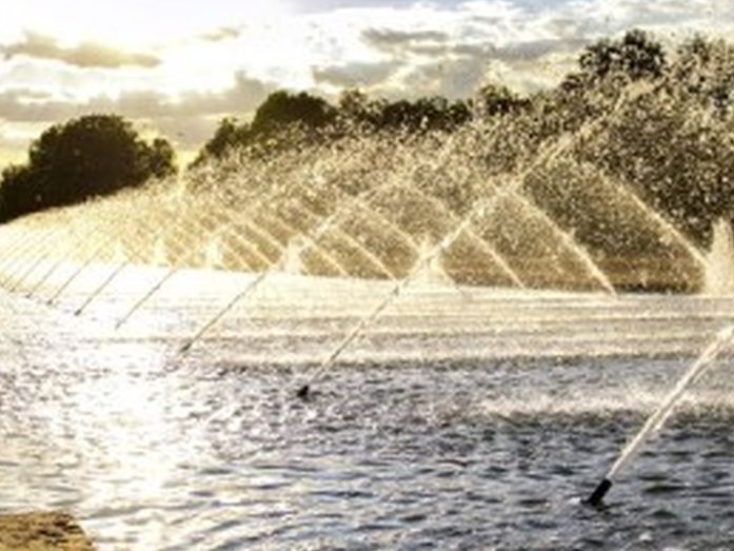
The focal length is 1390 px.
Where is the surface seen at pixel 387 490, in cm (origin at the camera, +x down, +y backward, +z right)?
(144, -934, 14)

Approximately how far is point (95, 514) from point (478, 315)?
64.1ft

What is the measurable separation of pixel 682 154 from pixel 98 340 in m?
56.6

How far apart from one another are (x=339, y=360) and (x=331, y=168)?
51.7m

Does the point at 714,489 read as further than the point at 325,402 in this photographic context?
No

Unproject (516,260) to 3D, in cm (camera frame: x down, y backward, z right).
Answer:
(-63, -5990, 644)

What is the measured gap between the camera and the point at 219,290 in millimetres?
43356

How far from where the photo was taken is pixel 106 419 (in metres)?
13.0

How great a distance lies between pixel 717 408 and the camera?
13.4 metres

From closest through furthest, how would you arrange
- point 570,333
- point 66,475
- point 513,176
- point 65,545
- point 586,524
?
point 65,545
point 586,524
point 66,475
point 570,333
point 513,176

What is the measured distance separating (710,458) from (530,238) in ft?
201

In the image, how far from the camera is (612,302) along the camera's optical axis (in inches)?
1290

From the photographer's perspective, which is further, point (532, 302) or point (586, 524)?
point (532, 302)

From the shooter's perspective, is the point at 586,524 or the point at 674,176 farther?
the point at 674,176

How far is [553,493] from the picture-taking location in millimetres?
9205

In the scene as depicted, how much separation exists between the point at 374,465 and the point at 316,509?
1.68m

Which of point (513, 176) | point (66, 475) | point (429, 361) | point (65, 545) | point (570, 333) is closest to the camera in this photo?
point (65, 545)

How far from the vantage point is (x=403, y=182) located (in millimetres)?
69498

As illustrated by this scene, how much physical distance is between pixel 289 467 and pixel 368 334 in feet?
40.5

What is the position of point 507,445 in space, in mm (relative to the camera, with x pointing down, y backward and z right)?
(1375, -11257, 1136)

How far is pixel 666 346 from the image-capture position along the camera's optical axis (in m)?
20.6

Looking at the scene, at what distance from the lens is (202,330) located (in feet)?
79.6

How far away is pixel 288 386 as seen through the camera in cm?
1535
